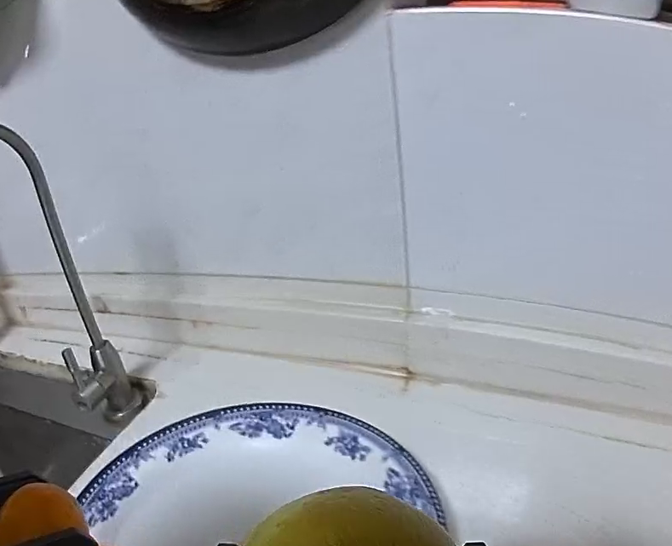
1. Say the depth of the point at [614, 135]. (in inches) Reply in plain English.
From where the picture was taken, the point at [614, 135] is about 10.3 in away.
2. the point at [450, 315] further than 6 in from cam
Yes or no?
Yes.
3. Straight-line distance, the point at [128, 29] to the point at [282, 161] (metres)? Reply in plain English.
The real-world distance between the point at [128, 29] and the point at [282, 161] is approximately 0.170 m.
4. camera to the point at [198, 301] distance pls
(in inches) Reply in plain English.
The point at [198, 301] lies at roughly 17.1 in from the camera.
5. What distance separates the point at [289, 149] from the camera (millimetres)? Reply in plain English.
The camera is separated from the point at [289, 149] by 353 mm.
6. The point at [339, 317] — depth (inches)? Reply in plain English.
The distance from the camera to the point at [339, 317] is 15.0 in.
